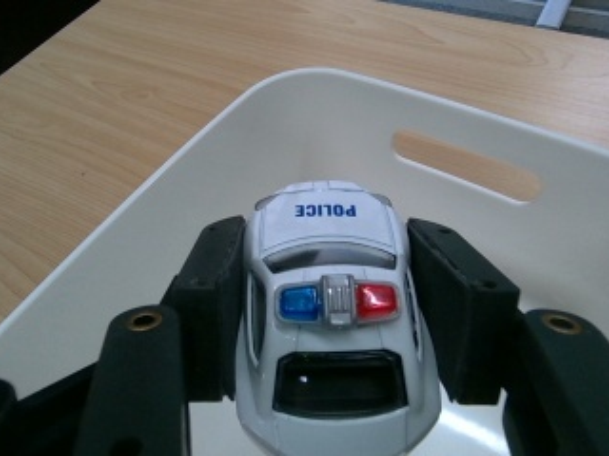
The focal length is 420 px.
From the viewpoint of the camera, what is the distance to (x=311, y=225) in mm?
88

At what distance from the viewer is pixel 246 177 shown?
0.220 meters

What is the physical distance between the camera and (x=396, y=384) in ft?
0.247

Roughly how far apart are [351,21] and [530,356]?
386mm

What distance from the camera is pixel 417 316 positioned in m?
0.084

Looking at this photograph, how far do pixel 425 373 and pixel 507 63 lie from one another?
331mm

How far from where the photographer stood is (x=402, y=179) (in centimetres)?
22.4

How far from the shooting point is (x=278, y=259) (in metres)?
0.085

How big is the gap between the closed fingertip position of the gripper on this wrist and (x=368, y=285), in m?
0.035

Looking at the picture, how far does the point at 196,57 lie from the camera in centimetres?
37.7

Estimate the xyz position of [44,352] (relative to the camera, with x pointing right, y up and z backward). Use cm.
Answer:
(-10.0, -4.8, -15.5)

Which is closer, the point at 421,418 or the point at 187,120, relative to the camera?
the point at 421,418

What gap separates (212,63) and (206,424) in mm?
300

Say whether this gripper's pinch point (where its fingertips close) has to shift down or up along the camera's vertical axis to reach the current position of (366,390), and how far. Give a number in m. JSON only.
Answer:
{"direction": "down", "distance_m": 0.023}

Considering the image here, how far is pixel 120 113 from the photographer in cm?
34.3

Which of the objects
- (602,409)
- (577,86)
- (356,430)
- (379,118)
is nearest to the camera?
(602,409)

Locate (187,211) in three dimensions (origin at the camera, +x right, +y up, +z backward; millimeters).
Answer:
(-55, 8, -194)

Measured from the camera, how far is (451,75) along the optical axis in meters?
0.332

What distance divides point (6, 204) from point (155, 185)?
201 mm

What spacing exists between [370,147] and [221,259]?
158mm

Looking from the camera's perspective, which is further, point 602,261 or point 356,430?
point 602,261

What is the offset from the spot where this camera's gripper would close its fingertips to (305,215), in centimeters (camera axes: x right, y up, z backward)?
(-0.5, 0.9, 2.3)

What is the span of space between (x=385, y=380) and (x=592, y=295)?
0.569ft

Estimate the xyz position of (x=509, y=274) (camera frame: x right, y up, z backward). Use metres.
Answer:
(0.110, -0.025, -0.226)

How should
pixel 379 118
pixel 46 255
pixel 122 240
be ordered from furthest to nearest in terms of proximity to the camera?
pixel 46 255, pixel 379 118, pixel 122 240

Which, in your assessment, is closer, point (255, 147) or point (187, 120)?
point (255, 147)

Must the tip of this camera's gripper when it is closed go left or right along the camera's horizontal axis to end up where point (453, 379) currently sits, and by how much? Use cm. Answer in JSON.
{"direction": "right", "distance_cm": 2.2}
